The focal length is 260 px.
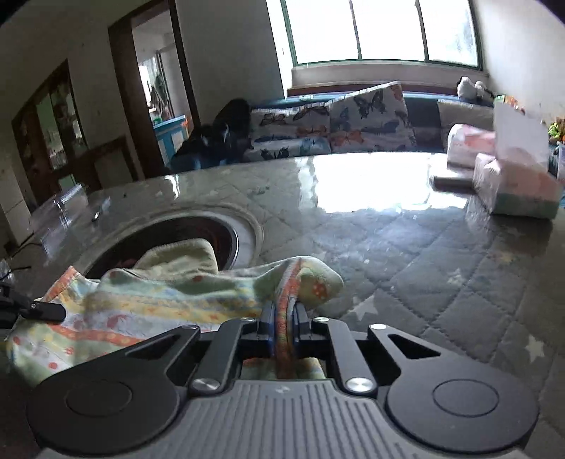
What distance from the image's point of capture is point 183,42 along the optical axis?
5.371 feet

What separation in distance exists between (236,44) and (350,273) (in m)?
2.198

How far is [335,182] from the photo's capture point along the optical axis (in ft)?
1.269

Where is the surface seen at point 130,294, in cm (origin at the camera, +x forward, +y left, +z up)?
(21.1, 14.1, -4.5)

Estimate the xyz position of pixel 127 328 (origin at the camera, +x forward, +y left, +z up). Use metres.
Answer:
(0.173, 0.123, -0.065)

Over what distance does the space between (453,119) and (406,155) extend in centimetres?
153.3

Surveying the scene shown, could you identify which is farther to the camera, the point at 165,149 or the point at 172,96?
the point at 172,96

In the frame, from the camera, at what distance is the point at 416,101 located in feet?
4.906

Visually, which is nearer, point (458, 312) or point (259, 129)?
point (458, 312)

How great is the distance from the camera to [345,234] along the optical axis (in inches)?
10.41

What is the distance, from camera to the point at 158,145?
2568 millimetres

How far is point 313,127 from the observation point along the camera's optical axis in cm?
167.5

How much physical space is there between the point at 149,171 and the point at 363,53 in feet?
8.516

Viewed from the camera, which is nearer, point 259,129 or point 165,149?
point 259,129

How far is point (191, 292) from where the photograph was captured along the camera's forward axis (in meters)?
0.212

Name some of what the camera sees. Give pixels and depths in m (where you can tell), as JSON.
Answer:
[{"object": "clear plastic box", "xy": [67, 208]}, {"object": "butterfly-print sofa", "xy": [335, 120], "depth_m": 1.631}]

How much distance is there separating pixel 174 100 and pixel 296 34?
2.516 m

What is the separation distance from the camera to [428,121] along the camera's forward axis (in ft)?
5.006
